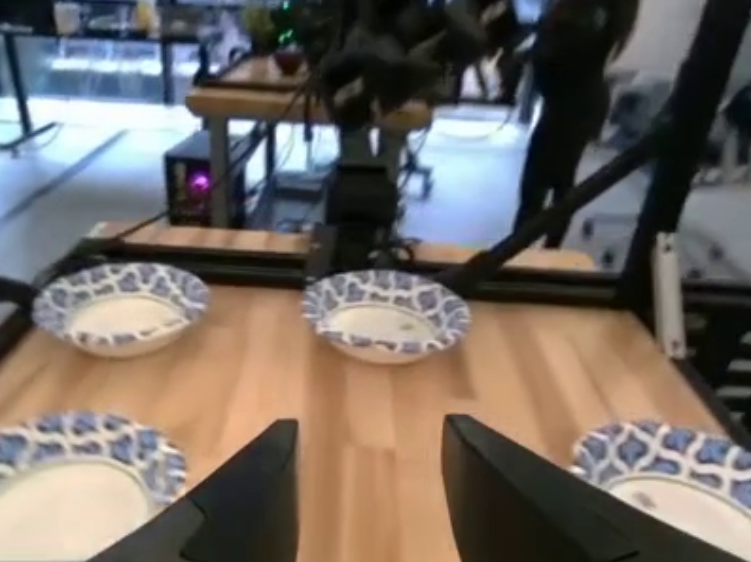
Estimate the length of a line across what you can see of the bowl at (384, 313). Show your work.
True size ~ 18.0 cm
Edges: (305, 317), (470, 317)
Size in pixels = 470 - 305 = 165 px
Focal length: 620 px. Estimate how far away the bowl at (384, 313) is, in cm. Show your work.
Depth = focal length * true size / size in pixels = 620 * 18.0 / 165 = 67.6 cm
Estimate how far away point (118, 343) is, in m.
0.622
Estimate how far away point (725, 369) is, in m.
0.811
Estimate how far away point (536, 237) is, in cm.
74.4
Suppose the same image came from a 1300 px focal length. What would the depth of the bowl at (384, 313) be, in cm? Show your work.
Depth = focal length * true size / size in pixels = 1300 * 18.0 / 165 = 141.8 cm
